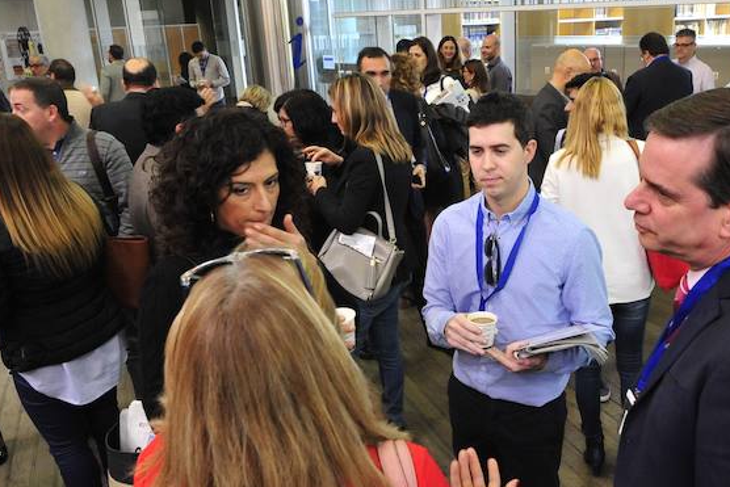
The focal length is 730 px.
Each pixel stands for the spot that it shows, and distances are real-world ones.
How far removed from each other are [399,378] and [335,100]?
134 cm

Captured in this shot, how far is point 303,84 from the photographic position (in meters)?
8.77

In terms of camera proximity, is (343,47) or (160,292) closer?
(160,292)

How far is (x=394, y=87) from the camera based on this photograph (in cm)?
538

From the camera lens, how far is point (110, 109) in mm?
4692

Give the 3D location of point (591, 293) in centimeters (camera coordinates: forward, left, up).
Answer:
(210, -63, -14)

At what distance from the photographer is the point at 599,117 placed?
3060mm

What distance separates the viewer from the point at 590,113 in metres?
3.06

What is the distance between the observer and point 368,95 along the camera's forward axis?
11.0 ft

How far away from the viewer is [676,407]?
49.8 inches

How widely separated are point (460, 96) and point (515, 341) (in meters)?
4.06

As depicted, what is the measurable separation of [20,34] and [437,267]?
12.9m

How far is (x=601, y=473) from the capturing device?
3231mm

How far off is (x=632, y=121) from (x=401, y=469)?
5572 mm

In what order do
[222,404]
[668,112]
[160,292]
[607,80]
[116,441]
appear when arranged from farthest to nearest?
[607,80]
[116,441]
[160,292]
[668,112]
[222,404]

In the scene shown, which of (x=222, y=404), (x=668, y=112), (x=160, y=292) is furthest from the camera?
(x=160, y=292)

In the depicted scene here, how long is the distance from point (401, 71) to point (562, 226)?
3.52 m

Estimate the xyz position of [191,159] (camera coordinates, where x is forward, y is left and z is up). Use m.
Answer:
(1.83, 0.44, 0.21)

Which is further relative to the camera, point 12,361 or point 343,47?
point 343,47

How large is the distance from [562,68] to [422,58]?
6.59 ft

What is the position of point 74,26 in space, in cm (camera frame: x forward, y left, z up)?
(1131, 453, 336)

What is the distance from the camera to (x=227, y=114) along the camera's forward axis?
1.90m

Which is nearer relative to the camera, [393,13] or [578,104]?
[578,104]
